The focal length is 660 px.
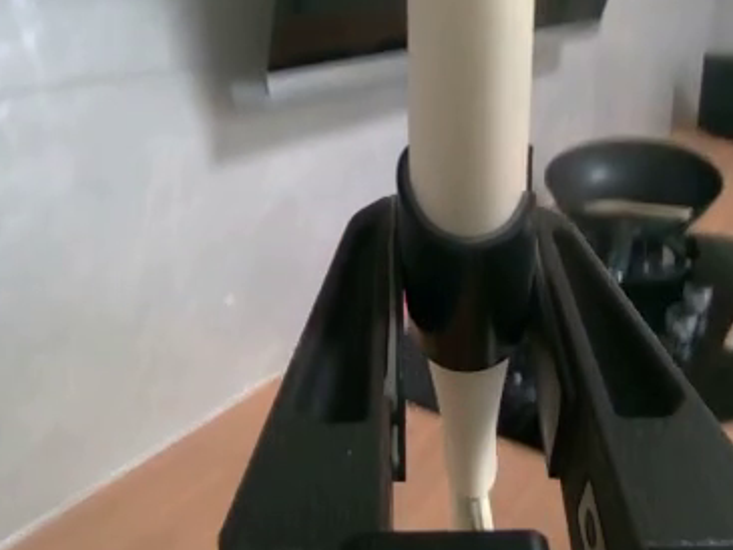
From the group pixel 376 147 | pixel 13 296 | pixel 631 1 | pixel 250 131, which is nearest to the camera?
pixel 13 296

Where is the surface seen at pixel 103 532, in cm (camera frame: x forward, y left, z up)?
(66.2, 25.4, -25.1)

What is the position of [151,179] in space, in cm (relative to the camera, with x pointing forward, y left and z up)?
(75.0, 23.9, 10.7)

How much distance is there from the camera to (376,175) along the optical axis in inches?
41.69

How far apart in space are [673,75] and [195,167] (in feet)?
4.412

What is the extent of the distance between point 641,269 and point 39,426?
762 millimetres

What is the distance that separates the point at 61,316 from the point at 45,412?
0.102 m

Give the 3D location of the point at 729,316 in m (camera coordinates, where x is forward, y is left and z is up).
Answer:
(0.806, -0.466, -0.053)

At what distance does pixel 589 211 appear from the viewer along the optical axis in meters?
0.952

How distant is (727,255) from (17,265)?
93.4 cm

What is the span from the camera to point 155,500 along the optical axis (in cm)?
69.5

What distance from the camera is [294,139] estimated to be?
909 millimetres

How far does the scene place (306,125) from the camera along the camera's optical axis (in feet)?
3.024

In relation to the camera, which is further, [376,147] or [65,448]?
[376,147]

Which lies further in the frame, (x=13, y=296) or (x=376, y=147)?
(x=376, y=147)

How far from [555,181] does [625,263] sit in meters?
0.204

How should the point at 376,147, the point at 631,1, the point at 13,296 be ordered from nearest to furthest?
the point at 13,296 → the point at 376,147 → the point at 631,1

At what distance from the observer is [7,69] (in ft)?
2.013

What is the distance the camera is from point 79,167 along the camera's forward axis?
0.683 meters

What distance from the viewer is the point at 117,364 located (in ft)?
2.498

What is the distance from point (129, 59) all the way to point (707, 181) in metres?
0.811

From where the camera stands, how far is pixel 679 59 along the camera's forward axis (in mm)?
1621
